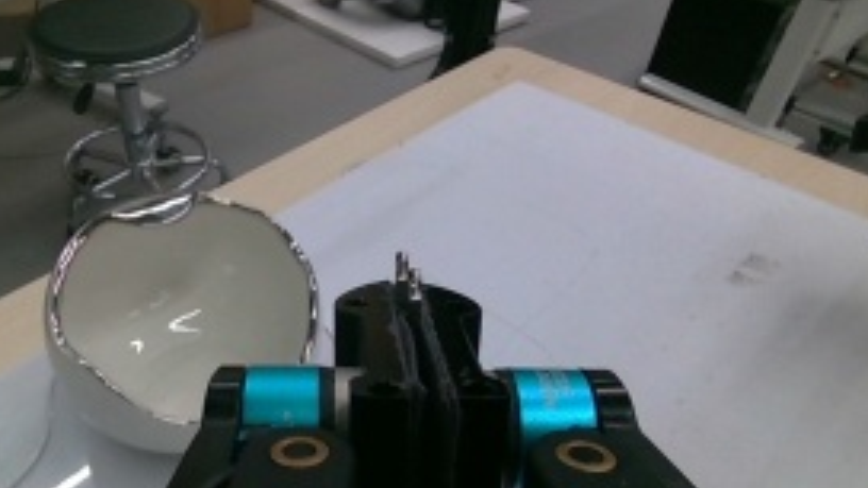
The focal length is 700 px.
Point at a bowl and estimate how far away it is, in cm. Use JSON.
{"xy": [183, 288], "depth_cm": 39.3}
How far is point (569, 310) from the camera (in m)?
0.471
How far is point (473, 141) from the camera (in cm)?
62.8
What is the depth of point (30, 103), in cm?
196.0
